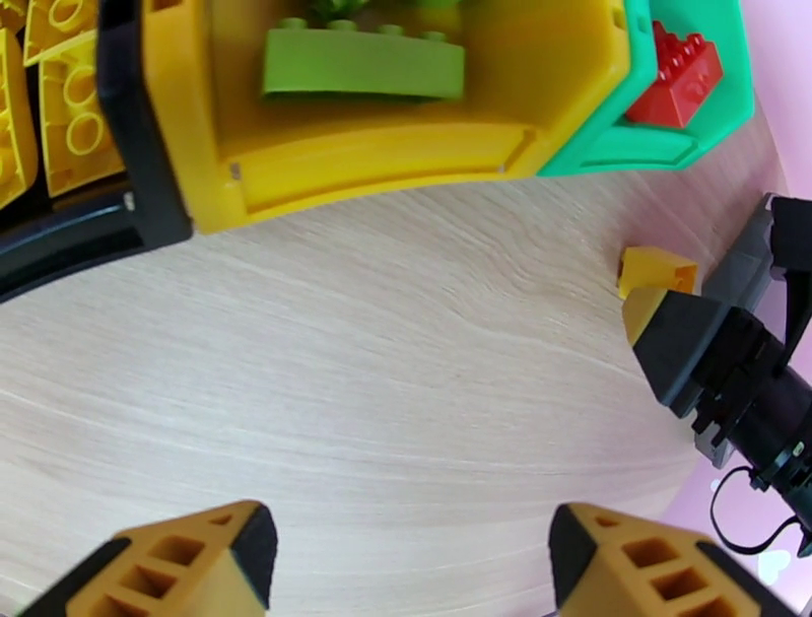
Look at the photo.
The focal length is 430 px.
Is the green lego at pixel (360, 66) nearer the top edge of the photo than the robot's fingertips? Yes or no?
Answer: Yes.
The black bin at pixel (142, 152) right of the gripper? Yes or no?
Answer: No.
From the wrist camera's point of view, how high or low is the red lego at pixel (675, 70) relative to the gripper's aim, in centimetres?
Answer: 11.7 cm up.
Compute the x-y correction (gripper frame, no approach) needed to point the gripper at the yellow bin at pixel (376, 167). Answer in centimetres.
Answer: 1.1 cm to the left / 6.8 cm up.
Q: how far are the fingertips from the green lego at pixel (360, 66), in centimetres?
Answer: 12.3 cm.
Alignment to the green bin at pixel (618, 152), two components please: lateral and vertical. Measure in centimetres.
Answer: 8.7 cm to the right / 7.5 cm up.
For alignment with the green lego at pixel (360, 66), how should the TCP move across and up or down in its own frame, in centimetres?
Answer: 1.6 cm to the left / 9.9 cm up.
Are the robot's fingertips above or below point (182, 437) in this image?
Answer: Below.
